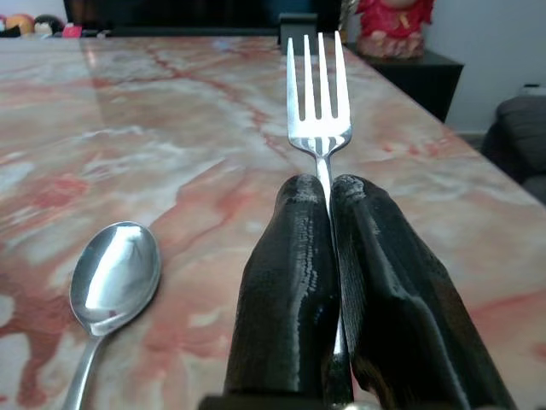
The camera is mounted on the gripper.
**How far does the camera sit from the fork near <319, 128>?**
128 millimeters

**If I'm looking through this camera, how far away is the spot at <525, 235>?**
223 millimeters

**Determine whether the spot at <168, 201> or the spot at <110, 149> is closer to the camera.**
The spot at <168, 201>

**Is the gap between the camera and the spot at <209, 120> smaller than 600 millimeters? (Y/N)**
Y

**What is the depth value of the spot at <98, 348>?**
151 millimeters

